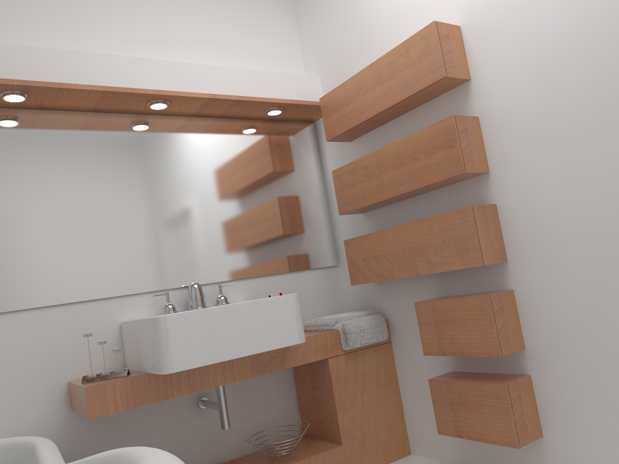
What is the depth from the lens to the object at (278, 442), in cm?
256.2
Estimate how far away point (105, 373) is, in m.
2.164
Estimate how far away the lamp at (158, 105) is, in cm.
258.0
